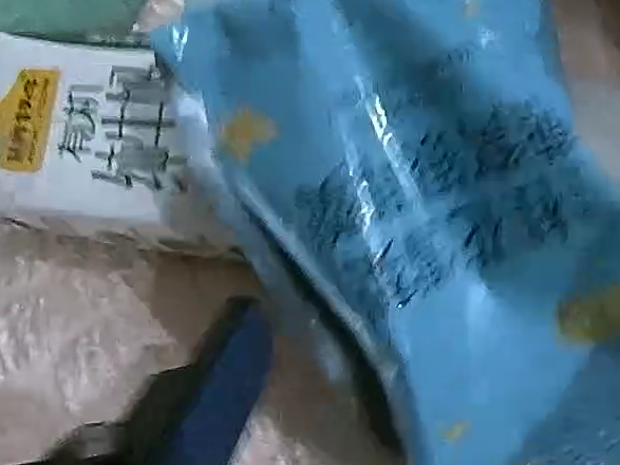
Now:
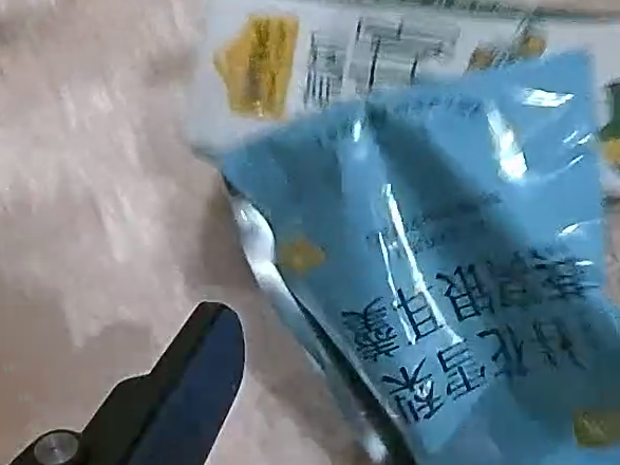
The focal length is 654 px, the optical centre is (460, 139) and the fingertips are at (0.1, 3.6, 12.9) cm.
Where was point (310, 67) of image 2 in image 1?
[65, 120]
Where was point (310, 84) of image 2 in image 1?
[65, 137]
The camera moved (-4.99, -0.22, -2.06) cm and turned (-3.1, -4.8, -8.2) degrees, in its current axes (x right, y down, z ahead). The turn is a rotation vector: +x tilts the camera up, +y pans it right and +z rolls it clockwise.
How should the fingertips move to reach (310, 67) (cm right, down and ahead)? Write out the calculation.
Match in image 1: (65, 120)
Lens distortion: too large to triangulate
Depth ≈ 15.5 cm
Right of the camera = (x − centre x) × depth / focal length = (310 − 460) × 15.5 / 654 = -3.6 cm
Down from the camera = (y − centre y) × depth / focal length = (67 − 139) × 15.5 / 654 = -1.7 cm
From the fingertips = (right, down, depth) − fingertips = (-3.6, -1.7, 15.5) − (0.1, 3.6, 12.9) = (-3.7, -5.3, 2.6) cm
If I closed now, would that point be between the fingertips? no
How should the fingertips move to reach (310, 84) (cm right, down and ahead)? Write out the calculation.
Match in image 1: (65, 137)
Lens distortion: too large to triangulate
Depth ≈ 15.5 cm
Right of the camera = (x − centre x) × depth / focal length = (310 − 460) × 15.5 / 654 = -3.6 cm
Down from the camera = (y − centre y) × depth / focal length = (84 − 139) × 15.5 / 654 = -1.3 cm
From the fingertips = (right, down, depth) − fingertips = (-3.6, -1.3, 15.5) − (0.1, 3.6, 12.9) = (-3.7, -4.9, 2.6) cm
If I closed now, would that point be between the fingertips? no
